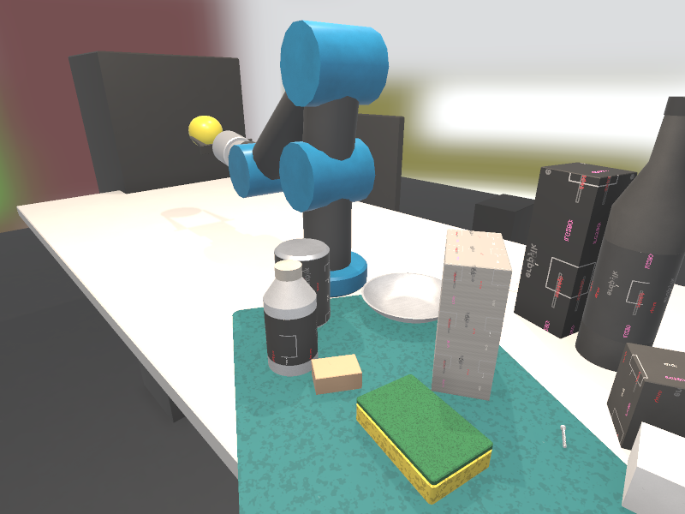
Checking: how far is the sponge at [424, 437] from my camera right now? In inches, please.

13.9

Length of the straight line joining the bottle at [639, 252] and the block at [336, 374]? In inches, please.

13.6

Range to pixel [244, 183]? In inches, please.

31.1

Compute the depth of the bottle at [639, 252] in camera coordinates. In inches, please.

16.9

